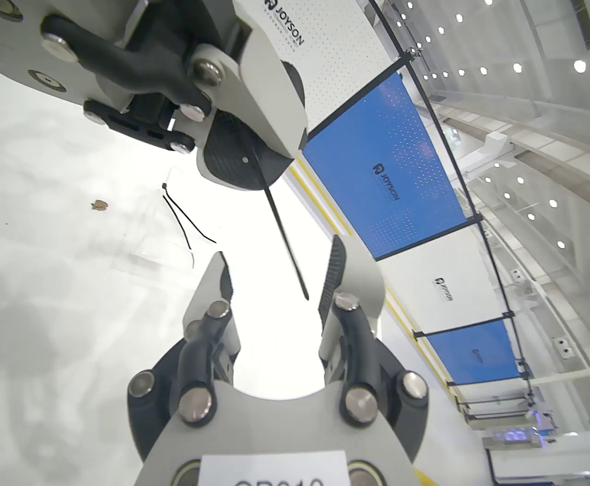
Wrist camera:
point (288,381) depth from viewpoint (meters):
0.29
measured depth of point (229,236) (meters):
0.31
est. distance point (413,206) to point (450,276) (meters):
0.96
point (302,10) distance from lens (meters):
1.42
lens-to-point (413,206) distance (meters):
2.05
